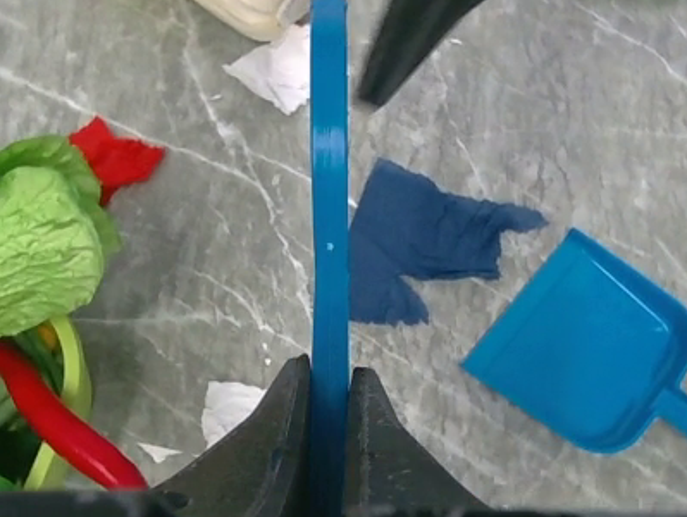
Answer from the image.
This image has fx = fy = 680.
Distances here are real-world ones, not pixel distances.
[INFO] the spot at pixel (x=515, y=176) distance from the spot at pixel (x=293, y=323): 19 cm
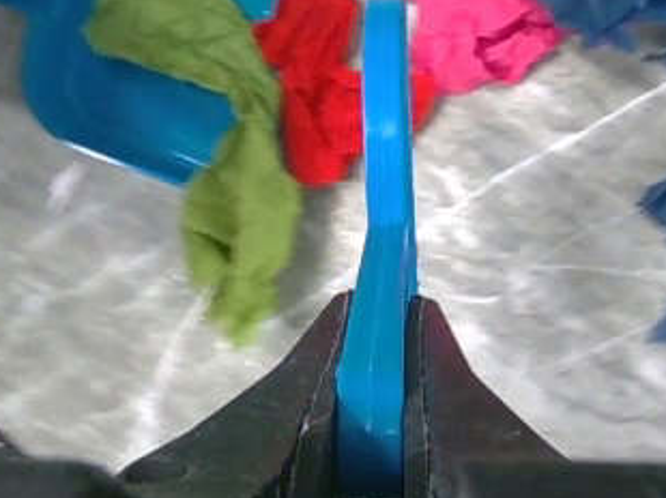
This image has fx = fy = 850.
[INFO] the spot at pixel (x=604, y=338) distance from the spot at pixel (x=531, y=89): 10 cm
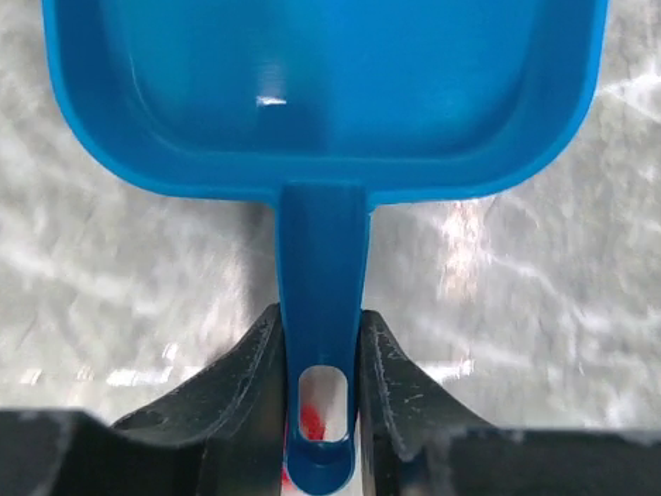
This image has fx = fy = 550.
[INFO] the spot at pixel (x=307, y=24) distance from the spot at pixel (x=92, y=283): 10 cm
